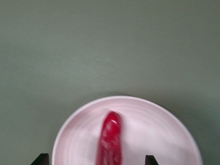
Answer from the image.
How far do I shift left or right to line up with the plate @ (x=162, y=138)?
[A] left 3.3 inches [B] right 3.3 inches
[B] right 3.3 inches
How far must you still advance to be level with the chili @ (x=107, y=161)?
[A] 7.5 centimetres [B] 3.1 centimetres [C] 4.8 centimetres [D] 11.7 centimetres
[C] 4.8 centimetres
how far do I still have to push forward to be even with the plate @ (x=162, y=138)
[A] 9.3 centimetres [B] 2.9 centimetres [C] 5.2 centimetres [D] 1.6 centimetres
[C] 5.2 centimetres
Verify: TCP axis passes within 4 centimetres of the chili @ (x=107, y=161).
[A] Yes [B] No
[A] Yes
